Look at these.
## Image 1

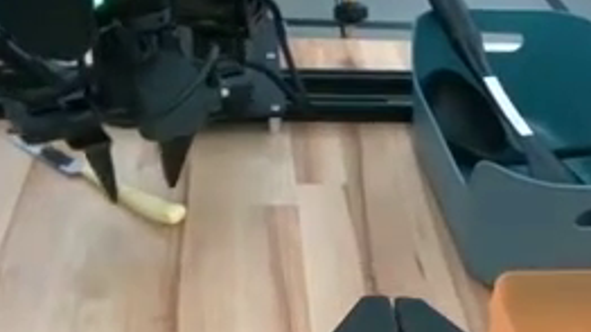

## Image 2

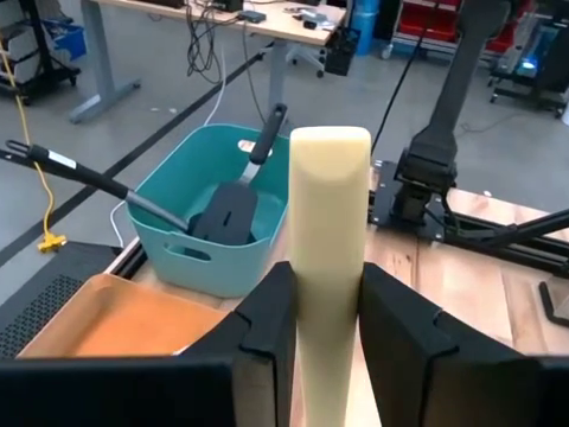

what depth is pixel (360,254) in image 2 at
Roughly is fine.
Roughly 4 inches.
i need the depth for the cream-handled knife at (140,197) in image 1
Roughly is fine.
It's about 24 inches away.
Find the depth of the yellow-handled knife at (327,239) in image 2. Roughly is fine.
Around 4 inches.
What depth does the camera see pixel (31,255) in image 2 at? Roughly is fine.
The camera is 64 inches from pixel (31,255) in image 2.
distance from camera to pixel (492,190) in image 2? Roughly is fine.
Close to 93 inches.
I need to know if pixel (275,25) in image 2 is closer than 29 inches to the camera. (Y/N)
N
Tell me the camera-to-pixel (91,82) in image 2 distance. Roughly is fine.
115 inches from the camera.
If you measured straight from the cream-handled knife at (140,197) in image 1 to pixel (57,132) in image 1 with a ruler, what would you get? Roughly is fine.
~5 inches
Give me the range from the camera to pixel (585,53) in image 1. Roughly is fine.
Depth: 27 inches.
